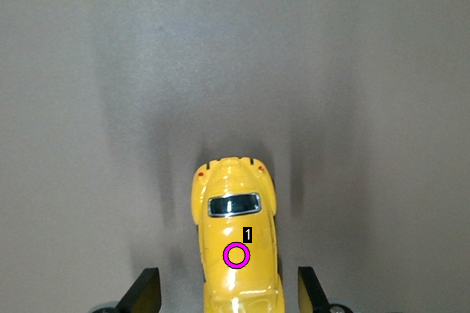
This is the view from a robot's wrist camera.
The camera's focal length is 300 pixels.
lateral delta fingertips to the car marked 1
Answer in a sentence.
Relative to the jaws, the side-to-side position of the car marked 1 is 0.004 m to the right.

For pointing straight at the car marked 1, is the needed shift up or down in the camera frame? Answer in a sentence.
For pointing at the car marked 1, the required shift in the wrist image is up.

